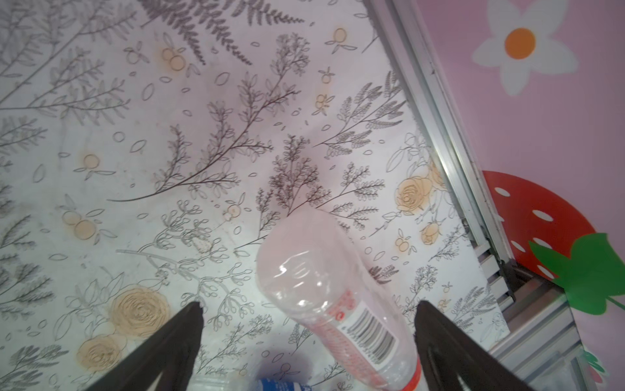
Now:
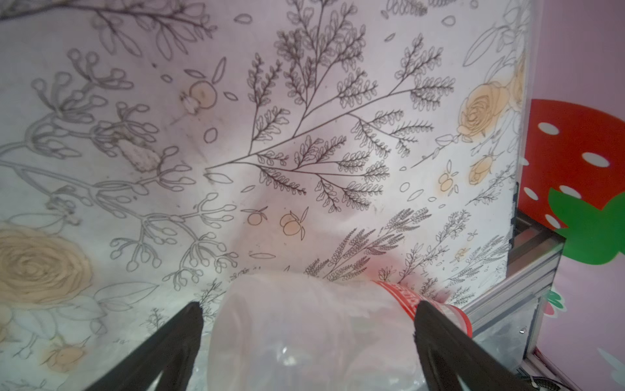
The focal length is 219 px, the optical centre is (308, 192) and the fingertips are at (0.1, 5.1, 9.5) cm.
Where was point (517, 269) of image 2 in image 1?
[523, 322]
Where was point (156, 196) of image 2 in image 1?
[207, 266]
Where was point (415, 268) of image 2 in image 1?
[401, 319]
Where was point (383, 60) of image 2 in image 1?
[331, 178]
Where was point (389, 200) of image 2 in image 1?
[359, 261]
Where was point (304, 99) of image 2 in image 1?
[287, 205]
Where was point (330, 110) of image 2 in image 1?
[304, 208]
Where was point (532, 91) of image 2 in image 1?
[478, 167]
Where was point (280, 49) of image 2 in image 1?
[272, 184]
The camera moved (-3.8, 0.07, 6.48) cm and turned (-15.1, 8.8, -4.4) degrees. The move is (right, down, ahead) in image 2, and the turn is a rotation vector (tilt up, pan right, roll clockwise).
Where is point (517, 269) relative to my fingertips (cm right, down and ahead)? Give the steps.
Same point in image 1: (523, 322)
Lens distortion: small
Corrected for the turn = (523, 322) rotated by (15.1, -8.8, 4.4) degrees = (442, 255)
Parallax in x = 442 - 517 = -75 px
Pixels from centre = 442 - 308 = 134 px
Depth = (focal length * move right - pixels from centre * move ahead) / parallax = (219 * (-3.8) - 134 * 6.48) / (-75) = (-832.2 - 868.32) / (-75) = -1700.52 / (-75) = 22.7 cm
Right of the camera ≈ 21.7 cm
Down from the camera ≈ 7.6 cm
Offset = (right, down, depth) - fingertips = (21.7, 7.6, 22.7) - (0.1, 5.1, 9.5) = (21.6, 2.5, 13.2) cm
Would the fingertips close on that exact spot? no
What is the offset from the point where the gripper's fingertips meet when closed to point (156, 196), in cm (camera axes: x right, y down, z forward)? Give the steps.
Same point in image 1: (207, 266)
Lens distortion: small
Corrected for the turn = (207, 266) rotated by (15.1, -8.8, 4.4) degrees = (166, 200)
Parallax in x = 166 - 156 = 10 px
Pixels from centre = 166 - 308 = -142 px
Depth = (focal length * move right - pixels from centre * move ahead) / parallax = (219 * (-3.8) - (-142) * 6.48) / 10 = (-832.2 - (-920.16)) / 10 = 87.96 / 10 = 8.8 cm
Right of the camera = (x - centre x) * depth / focal length = (156 - 308) * 8.8 / 219 = -6.1 cm
Down from the camera = (y - centre y) * depth / focal length = (196 - 192) * 8.8 / 219 = 0.2 cm
Offset = (right, down, depth) - fingertips = (-6.1, 0.2, 8.8) - (0.1, 5.1, 9.5) = (-6.2, -4.9, -0.7) cm
Would the fingertips close on that exact spot? no
